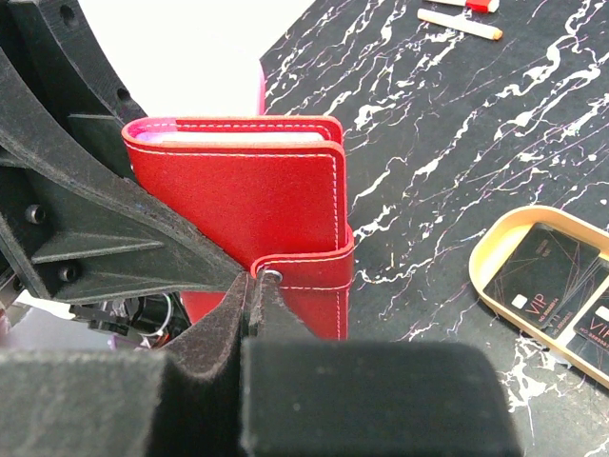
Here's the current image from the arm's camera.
Q1. Report the depth value at the point at x=225, y=330. Answer in cm. Reply in plain English.
A1. Depth: 8.8 centimeters.

Q2. What distance is the point at x=49, y=270 from the camera at, in cm? Reply in plain English.
A2. Its depth is about 14.9 centimeters.

Q3. Say the depth of the point at x=495, y=195. Answer in cm. Reply in plain English.
A3. That's 44.9 centimeters.

Q4. Looking at this photo, what's the depth of the point at x=194, y=277, in cm? Reply in plain English.
A4. Approximately 15.8 centimeters.

Q5. Which one is closer up, the point at x=326, y=233 or the point at x=323, y=373? Reply in plain English.
A5. I'd say the point at x=323, y=373.

